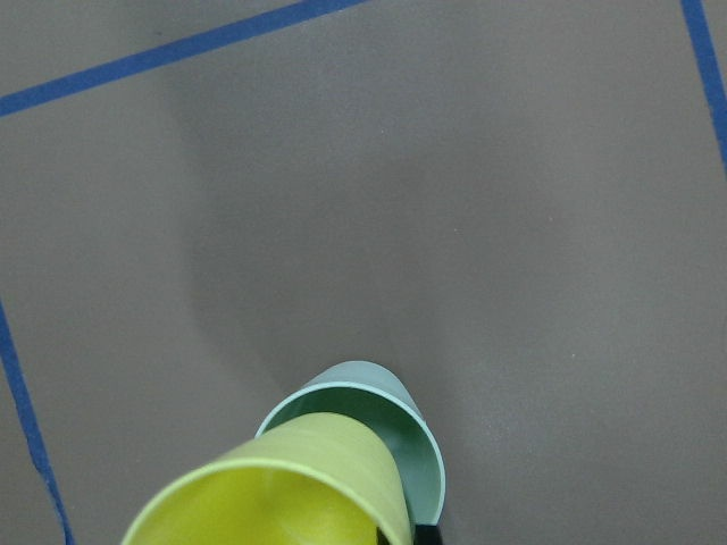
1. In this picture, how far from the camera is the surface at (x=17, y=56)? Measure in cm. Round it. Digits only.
28
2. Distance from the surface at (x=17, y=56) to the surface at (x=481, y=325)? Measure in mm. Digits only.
290
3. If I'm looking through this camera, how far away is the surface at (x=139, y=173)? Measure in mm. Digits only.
284
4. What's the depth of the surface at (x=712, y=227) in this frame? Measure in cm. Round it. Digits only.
27
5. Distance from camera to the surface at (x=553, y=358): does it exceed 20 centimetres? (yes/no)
yes
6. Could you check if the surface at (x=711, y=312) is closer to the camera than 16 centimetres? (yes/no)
no
